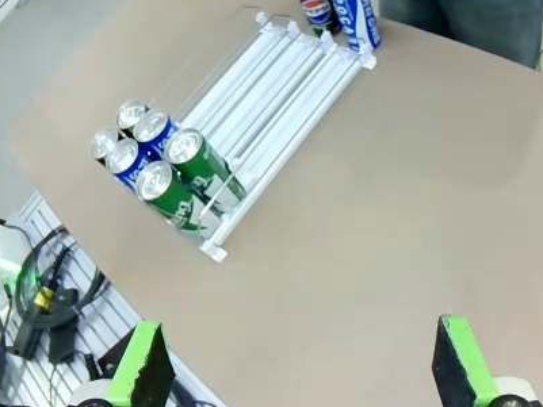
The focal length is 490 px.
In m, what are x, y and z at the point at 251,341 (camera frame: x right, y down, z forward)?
(-0.026, 0.169, 0.589)

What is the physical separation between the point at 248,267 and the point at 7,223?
0.77 m

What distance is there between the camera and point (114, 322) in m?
0.86

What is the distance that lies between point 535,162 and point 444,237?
0.15 metres

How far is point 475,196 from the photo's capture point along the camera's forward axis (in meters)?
0.56

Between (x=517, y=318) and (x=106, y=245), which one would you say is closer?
(x=517, y=318)

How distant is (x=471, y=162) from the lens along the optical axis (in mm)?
580

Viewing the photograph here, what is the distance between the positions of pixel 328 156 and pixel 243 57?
0.27 metres

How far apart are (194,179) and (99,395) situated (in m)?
0.50

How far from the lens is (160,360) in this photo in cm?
12.8

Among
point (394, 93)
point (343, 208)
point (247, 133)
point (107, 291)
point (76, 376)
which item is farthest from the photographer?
point (107, 291)

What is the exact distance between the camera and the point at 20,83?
2996mm

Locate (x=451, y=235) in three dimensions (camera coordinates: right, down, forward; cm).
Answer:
(21.0, 4.0, 55.0)

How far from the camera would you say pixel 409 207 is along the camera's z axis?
1.928 feet

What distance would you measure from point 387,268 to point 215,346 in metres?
0.23

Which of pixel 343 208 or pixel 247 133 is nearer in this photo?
pixel 343 208

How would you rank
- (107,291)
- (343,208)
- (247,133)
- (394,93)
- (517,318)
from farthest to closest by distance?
(107,291) → (247,133) → (394,93) → (343,208) → (517,318)

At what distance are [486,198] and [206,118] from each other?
450 millimetres

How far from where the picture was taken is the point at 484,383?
9.8 cm

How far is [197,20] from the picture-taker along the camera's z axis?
93.7 cm

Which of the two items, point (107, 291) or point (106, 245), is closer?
point (106, 245)

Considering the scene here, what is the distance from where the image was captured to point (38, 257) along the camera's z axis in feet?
3.29

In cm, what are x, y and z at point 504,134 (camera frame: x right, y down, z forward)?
(29.8, -8.7, 57.9)
